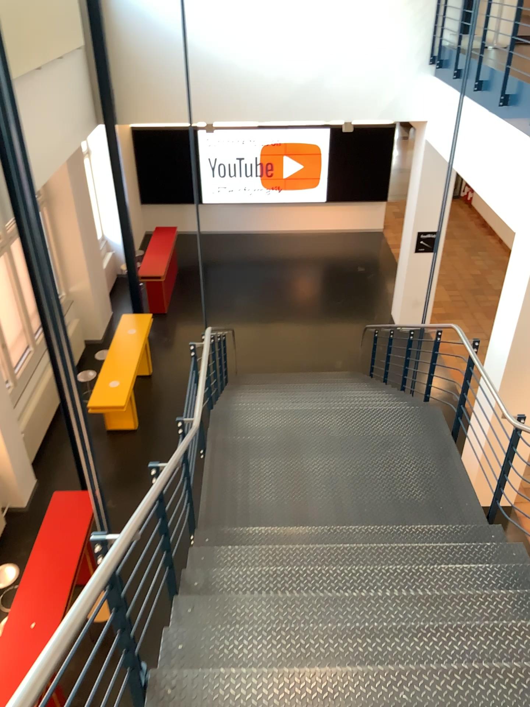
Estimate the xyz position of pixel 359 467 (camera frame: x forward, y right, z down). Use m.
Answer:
(4.93, 0.79, 1.01)

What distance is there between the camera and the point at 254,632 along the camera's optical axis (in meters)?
2.81

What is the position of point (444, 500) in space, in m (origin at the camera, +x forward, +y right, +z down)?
(4.50, 1.38, 1.18)

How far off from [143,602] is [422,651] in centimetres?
126

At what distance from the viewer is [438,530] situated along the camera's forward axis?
13.5ft

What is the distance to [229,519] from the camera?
4273 millimetres

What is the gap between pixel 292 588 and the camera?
3279mm

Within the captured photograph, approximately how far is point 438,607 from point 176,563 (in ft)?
4.80

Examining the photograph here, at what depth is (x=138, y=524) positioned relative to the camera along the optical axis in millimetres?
1948

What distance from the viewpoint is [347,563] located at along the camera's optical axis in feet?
11.8

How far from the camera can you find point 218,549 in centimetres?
380

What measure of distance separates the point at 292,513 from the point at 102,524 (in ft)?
8.12

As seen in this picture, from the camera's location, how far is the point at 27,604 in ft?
5.09

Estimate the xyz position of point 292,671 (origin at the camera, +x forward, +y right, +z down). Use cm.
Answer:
(249, 12, 137)

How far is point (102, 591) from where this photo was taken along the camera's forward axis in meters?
1.88
